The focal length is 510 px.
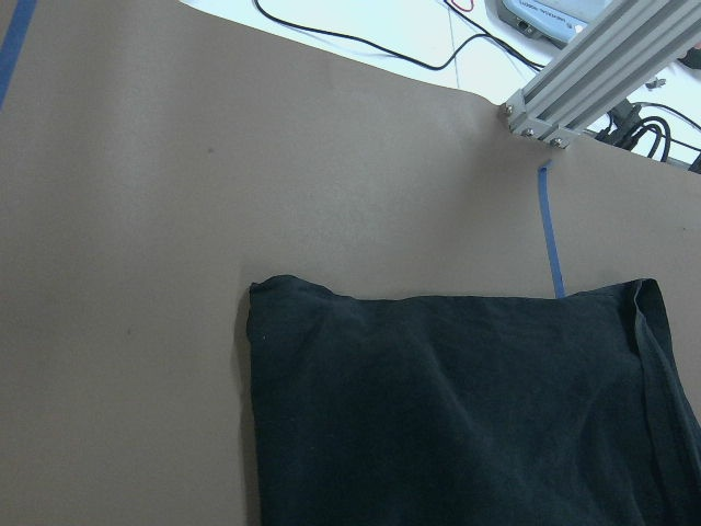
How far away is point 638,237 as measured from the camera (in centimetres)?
47.5

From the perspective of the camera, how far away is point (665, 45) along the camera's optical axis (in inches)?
14.17

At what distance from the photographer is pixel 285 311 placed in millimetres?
294

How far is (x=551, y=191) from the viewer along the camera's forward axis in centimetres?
44.7

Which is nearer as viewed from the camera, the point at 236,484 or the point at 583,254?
the point at 236,484

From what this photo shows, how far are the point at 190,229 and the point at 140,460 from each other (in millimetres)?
128

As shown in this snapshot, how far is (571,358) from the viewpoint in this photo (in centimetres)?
37.7

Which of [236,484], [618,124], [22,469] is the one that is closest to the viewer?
[22,469]

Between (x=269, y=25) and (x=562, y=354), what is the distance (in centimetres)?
42.7

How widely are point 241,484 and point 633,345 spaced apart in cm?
32.1

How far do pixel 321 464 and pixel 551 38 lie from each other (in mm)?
678

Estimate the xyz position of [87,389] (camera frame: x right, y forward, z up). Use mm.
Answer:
(-128, 247, -60)

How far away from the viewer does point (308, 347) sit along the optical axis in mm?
293

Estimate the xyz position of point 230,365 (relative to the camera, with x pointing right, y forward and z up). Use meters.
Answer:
(-0.067, 0.282, -0.055)

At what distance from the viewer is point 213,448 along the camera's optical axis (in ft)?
0.86

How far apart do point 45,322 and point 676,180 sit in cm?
58.4

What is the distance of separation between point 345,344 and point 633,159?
15.56 inches

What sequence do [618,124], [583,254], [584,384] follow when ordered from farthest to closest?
[618,124]
[583,254]
[584,384]

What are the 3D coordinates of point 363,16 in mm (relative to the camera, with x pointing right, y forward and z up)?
(14, 597, 292)

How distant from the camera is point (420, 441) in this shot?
30.0 centimetres

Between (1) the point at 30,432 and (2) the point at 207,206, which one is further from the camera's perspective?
(2) the point at 207,206

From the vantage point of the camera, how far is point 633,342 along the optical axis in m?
0.41

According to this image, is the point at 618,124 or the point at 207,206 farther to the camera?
the point at 618,124
